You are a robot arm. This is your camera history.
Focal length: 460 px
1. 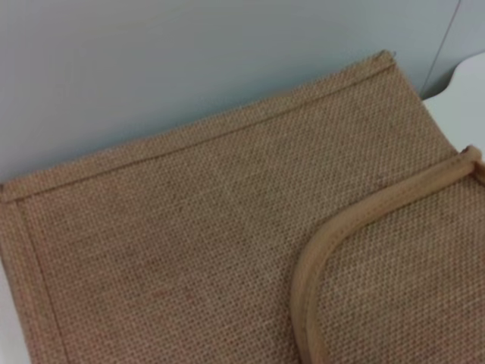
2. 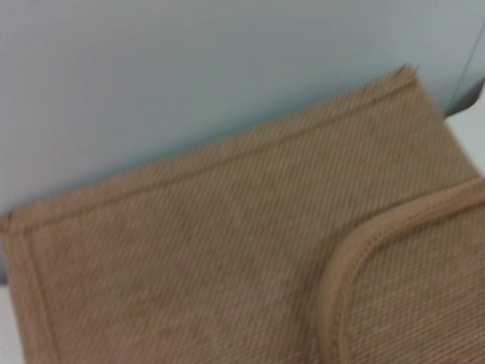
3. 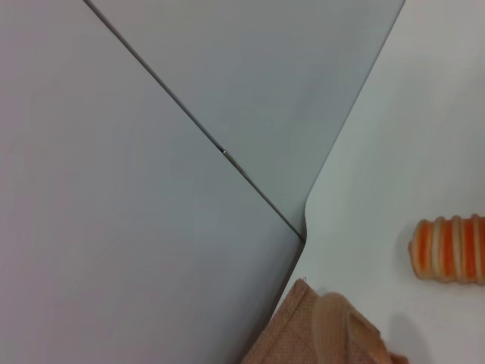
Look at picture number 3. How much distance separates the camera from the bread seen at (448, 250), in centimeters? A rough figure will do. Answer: 37 cm, roughly.
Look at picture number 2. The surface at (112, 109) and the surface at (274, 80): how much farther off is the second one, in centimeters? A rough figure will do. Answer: By about 4 cm.
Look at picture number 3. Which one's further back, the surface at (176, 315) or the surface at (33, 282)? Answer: My answer is the surface at (176, 315).
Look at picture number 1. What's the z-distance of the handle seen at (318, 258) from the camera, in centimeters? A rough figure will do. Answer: Roughly 23 cm.
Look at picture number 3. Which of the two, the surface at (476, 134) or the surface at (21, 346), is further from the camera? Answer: It would be the surface at (476, 134).
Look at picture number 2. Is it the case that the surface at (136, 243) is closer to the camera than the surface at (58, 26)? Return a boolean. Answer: False
